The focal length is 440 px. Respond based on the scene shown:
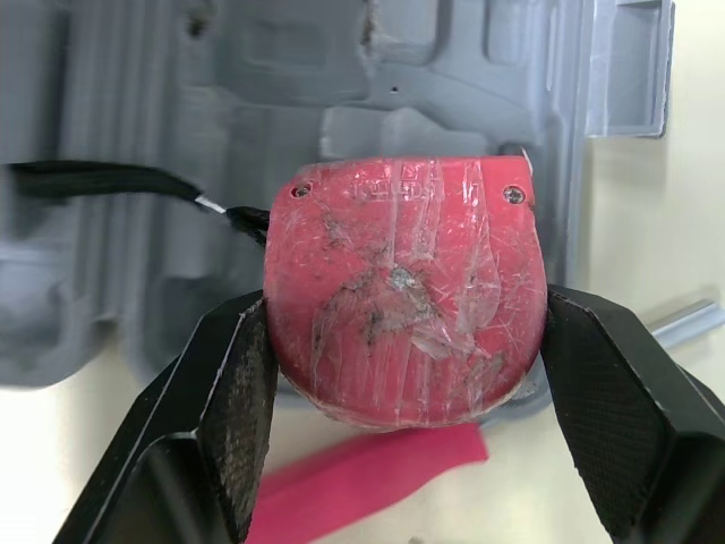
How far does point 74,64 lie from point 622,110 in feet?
0.505

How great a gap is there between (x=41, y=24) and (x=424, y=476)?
163 mm

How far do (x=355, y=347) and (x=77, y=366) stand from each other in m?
0.082

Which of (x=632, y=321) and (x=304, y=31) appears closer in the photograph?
(x=632, y=321)

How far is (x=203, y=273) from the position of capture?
0.122 meters

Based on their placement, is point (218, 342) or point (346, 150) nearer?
point (218, 342)

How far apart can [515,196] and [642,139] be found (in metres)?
0.078

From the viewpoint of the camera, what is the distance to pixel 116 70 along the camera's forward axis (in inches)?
4.63

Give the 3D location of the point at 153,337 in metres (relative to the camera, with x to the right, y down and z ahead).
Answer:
(-0.057, 0.017, 0.119)

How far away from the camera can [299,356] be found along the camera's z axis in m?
0.084

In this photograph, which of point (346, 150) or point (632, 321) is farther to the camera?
point (346, 150)

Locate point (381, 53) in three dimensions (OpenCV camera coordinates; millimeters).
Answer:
(5, -64, 130)

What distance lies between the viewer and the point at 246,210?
0.121 metres

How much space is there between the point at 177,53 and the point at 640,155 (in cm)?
14.1

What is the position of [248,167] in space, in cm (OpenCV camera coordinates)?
(-3.3, -3.0, 12.5)

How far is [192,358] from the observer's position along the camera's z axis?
0.066 meters

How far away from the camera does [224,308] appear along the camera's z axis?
0.081m

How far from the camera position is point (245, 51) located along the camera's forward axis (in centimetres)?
12.7

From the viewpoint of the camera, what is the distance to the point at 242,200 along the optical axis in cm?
12.4

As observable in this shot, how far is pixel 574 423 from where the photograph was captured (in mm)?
82

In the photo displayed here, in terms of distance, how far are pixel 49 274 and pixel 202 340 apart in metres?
0.079
